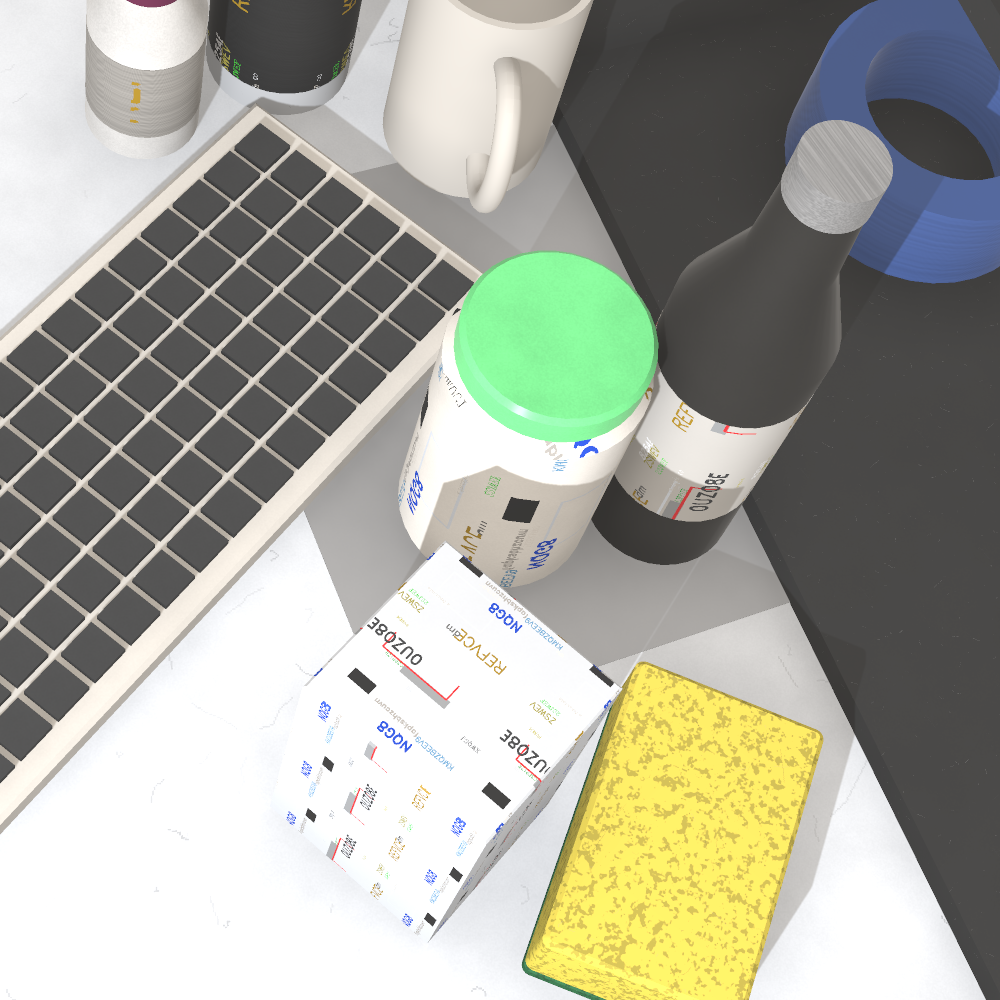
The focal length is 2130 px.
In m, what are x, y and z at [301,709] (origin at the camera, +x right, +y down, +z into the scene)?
(-0.062, 0.066, 0.669)

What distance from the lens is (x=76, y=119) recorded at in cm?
87.3

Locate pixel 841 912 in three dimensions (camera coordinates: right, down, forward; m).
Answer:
(0.126, 0.152, 0.782)

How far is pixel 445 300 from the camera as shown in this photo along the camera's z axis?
846 millimetres

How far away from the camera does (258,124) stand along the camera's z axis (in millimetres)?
867

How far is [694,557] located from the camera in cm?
83.3

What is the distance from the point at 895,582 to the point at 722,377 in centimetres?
16.6

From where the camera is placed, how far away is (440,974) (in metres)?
0.745

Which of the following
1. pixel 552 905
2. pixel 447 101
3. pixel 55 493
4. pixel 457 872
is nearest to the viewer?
pixel 457 872

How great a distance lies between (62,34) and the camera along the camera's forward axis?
89.0cm

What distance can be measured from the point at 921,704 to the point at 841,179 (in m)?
0.253

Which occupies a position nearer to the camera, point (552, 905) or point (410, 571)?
point (552, 905)

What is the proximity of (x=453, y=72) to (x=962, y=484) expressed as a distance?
26.2 centimetres

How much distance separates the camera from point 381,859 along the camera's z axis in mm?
717

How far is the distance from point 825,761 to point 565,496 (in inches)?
6.17

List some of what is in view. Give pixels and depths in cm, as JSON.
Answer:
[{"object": "sponge", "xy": [675, 846], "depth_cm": 73.8}, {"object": "bottle", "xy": [743, 351], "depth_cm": 69.8}]

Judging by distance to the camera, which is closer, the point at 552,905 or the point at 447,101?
the point at 552,905

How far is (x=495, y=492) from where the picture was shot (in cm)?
73.9
